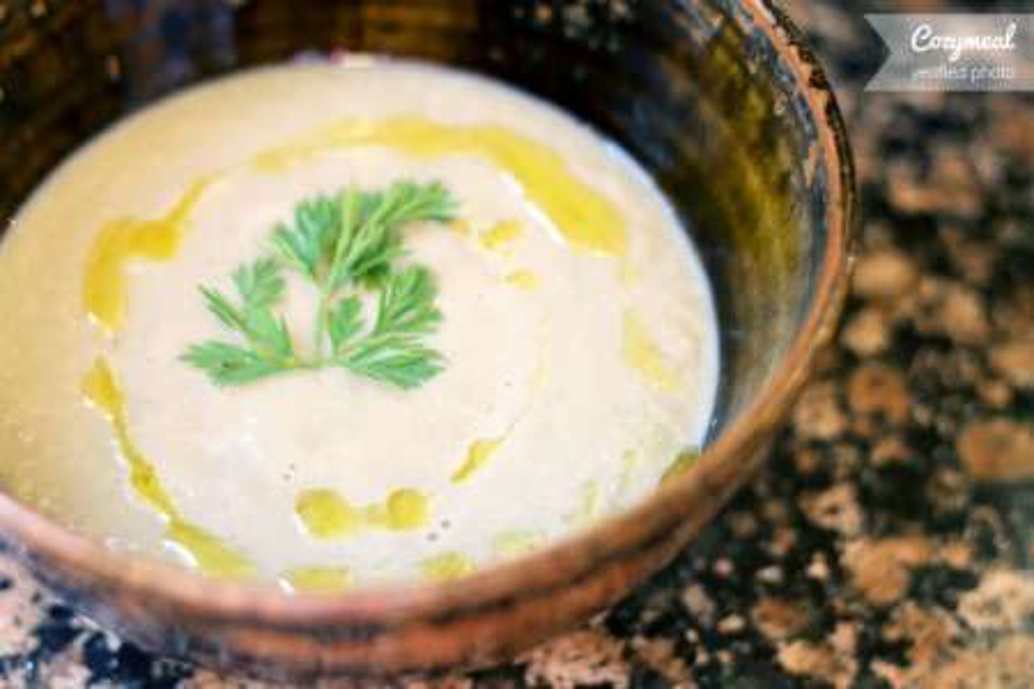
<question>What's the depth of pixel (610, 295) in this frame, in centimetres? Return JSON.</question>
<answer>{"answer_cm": 33.3}</answer>
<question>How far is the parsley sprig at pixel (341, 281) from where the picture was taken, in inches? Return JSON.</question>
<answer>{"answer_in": 12.9}</answer>
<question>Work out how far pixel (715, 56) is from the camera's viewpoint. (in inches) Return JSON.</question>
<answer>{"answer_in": 12.9}</answer>
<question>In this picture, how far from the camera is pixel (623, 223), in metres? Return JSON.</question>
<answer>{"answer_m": 0.345}</answer>
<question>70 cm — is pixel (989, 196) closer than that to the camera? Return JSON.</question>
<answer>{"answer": true}</answer>
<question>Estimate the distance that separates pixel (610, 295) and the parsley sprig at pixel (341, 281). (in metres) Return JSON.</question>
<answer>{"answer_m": 0.040}</answer>
